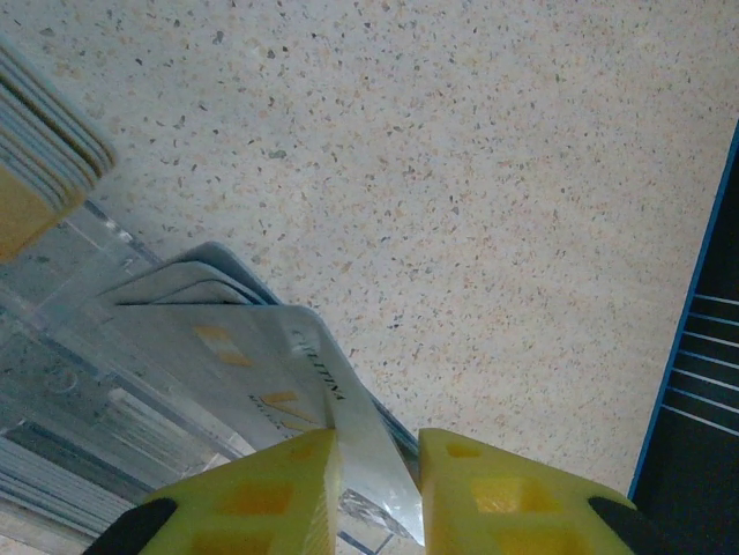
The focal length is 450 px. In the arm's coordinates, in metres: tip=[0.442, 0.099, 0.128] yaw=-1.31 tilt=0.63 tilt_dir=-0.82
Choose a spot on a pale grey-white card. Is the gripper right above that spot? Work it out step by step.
Pale grey-white card: pixel (260, 354)
Spot straight below the gripper: (377, 450)
Error right in the image ≈ -0.020 m
Error up in the image ≈ 0.022 m
Image right, in the arm's axes = (cos(yaw), sin(yaw)) = (cos(-1.31), sin(-1.31)) = (0.258, -0.966)
Image up, in the arm's axes = (-sin(yaw), cos(yaw)) = (0.966, 0.258)
Move = error right · image right + error up · image up = -0.020 · (0.258, -0.966) + 0.022 · (0.966, 0.258) = (0.016, 0.025) m
New position = tip + move = (0.442, 0.099) + (0.016, 0.025) = (0.458, 0.124) m
Length of the move = √(0.016² + 0.025²) = 0.030 m
Lined up (within 0.02 m)? 0.030 ≥ 0.02, so no
